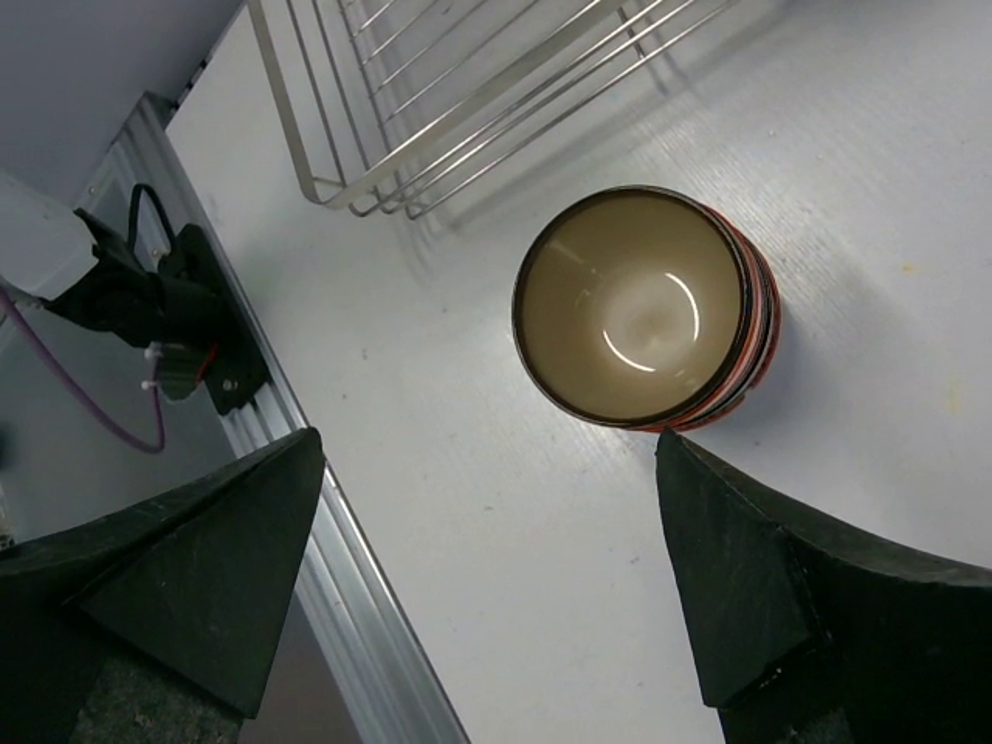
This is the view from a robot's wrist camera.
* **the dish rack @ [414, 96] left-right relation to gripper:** left
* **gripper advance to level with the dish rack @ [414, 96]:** 40.0 centimetres
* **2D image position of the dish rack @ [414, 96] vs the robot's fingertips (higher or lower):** higher
